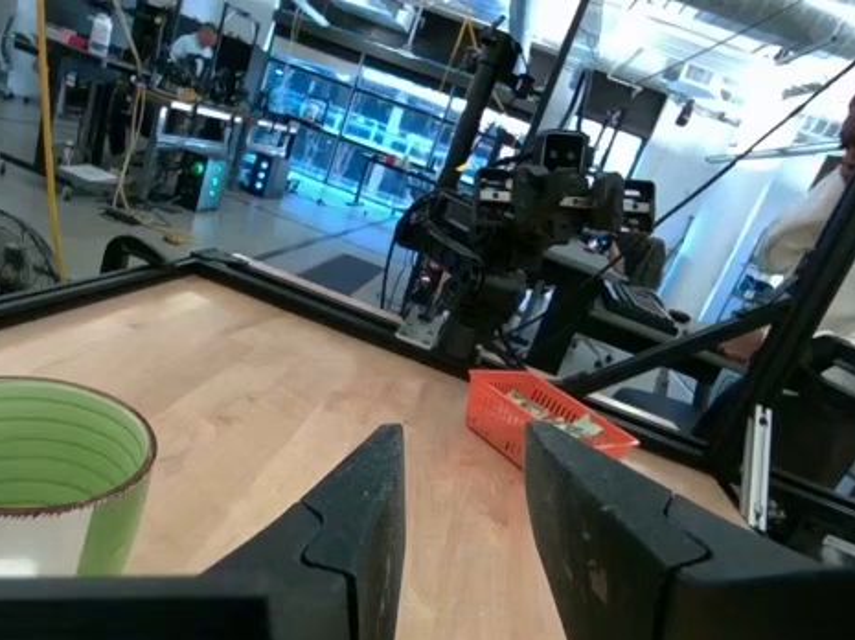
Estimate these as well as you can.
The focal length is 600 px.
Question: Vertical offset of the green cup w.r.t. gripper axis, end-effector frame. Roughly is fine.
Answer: Down 3 in

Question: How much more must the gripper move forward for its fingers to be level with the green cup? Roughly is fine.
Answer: About 4 in

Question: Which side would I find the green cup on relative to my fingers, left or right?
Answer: Left

